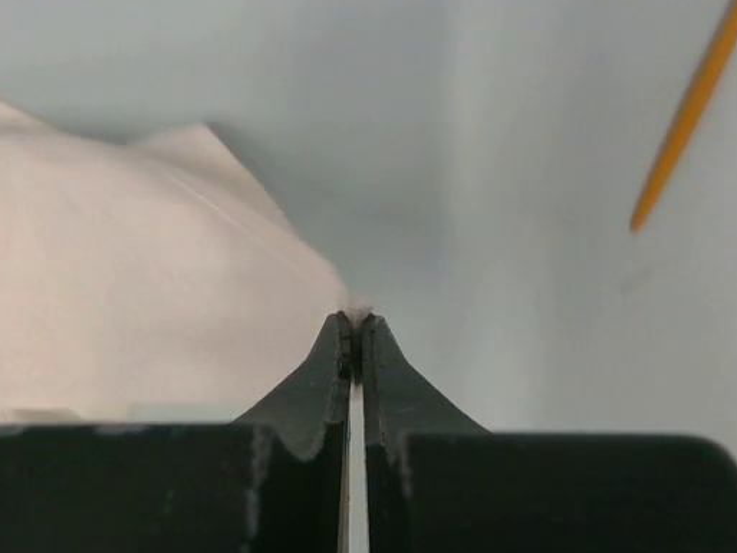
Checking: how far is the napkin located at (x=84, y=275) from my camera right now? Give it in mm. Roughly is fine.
315
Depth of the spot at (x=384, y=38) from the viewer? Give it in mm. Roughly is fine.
273
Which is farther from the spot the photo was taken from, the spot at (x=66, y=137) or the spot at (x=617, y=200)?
spot at (x=66, y=137)
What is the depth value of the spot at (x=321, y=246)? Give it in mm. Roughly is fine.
286
